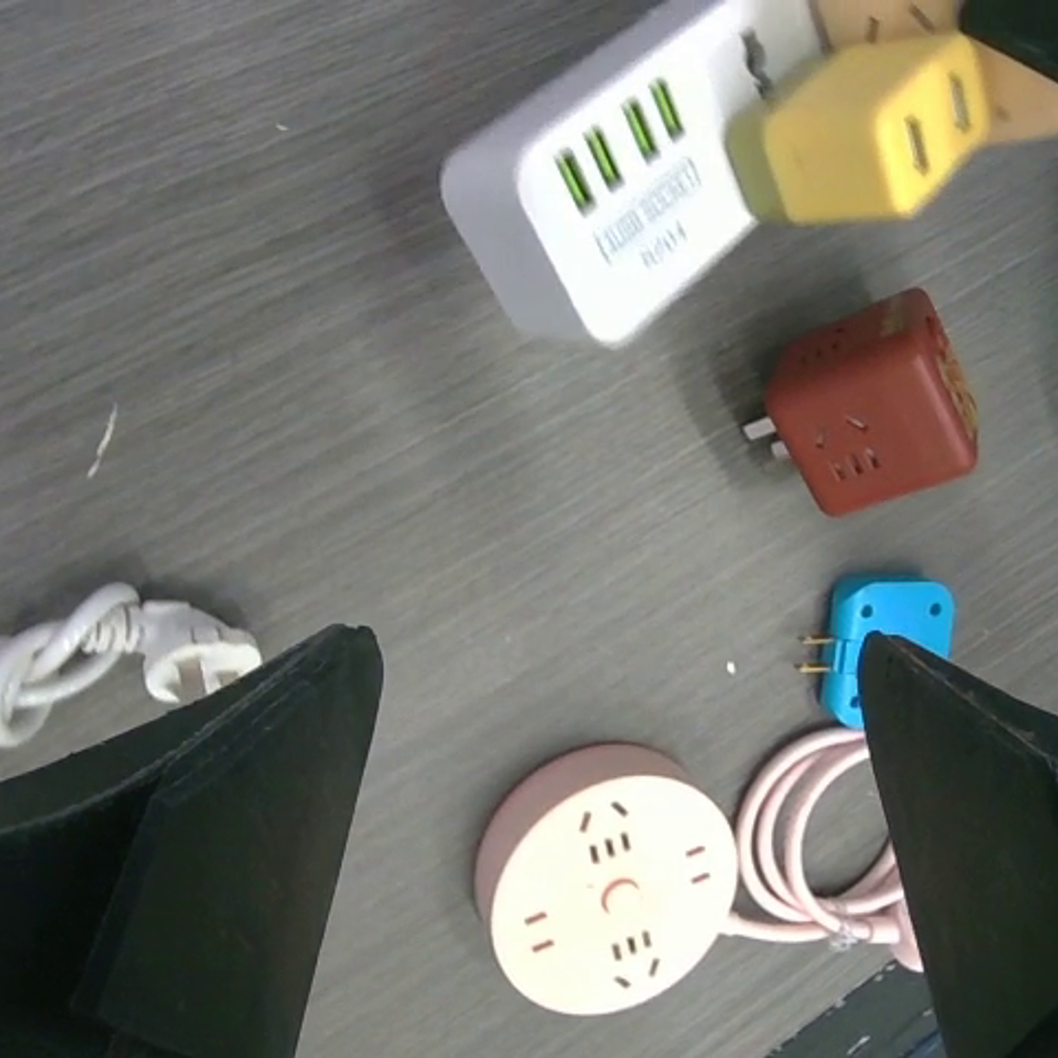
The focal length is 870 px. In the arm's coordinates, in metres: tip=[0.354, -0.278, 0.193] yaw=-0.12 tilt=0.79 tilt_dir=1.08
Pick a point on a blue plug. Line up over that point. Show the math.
Blue plug: at (895, 607)
Going straight down, the gripper lands at: (453, 516)
Error right in the picture ≈ 0.182 m
Error up in the picture ≈ -0.045 m
Picture right, in the arm's axes = (cos(yaw), sin(yaw)) = (cos(-0.12), sin(-0.12)) = (0.993, -0.120)
Picture up, in the arm's axes = (-sin(yaw), cos(yaw)) = (0.120, 0.993)
Move = error right × picture right + error up × picture up = 0.182 × (0.993, -0.120) + (-0.045) × (0.120, 0.993) = (0.175, -0.067) m
New position = tip + move = (0.354, -0.278) + (0.175, -0.067) = (0.529, -0.345) m
Distance to move = √(0.175² + (-0.067)²) = 0.187 m
Lined up before moving (within 0.02 m)? 0.187 ≥ 0.02, so no
